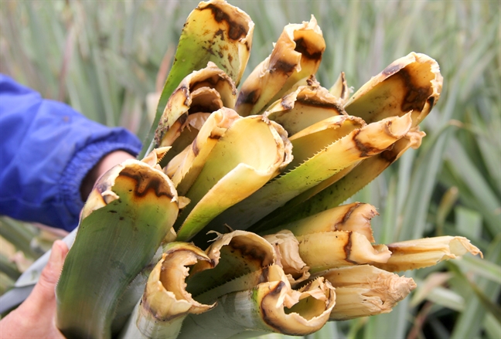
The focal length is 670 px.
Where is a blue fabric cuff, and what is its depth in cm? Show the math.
Position in the image: (82, 171)
Endpoints: (64, 227), (109, 141)
Apparent size = √((109 - 64)² + (227 - 141)²) = 97 px
Actual size ≈ 9.5 cm
Depth = focal length × actual size / apparent size = 670 × 9.5 / 97 = 65.6 cm
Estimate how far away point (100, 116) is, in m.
0.895
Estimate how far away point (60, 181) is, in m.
0.654
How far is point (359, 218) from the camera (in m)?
0.374
